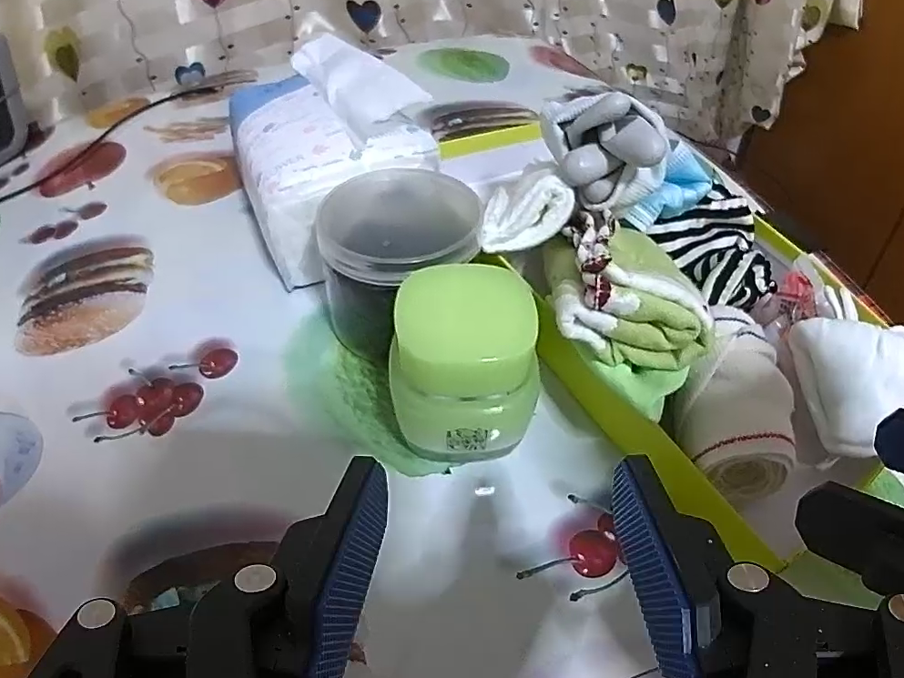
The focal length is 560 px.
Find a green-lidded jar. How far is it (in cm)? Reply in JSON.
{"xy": [463, 358], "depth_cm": 17.1}
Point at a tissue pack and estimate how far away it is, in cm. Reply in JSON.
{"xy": [308, 160], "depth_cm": 23.4}
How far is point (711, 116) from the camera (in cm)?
96.6
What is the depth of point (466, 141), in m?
0.324
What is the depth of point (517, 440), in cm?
20.8
